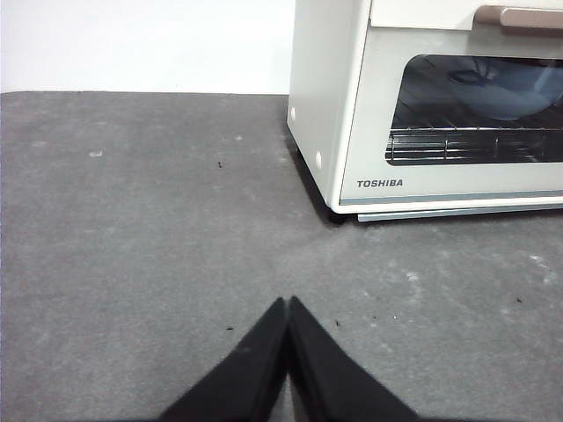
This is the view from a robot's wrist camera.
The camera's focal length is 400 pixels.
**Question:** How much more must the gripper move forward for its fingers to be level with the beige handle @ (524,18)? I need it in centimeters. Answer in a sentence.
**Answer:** The fingertips would draw even with the beige handle @ (524,18) after a forward move of 17.6 cm.

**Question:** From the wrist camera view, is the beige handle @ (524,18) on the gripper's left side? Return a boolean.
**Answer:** false

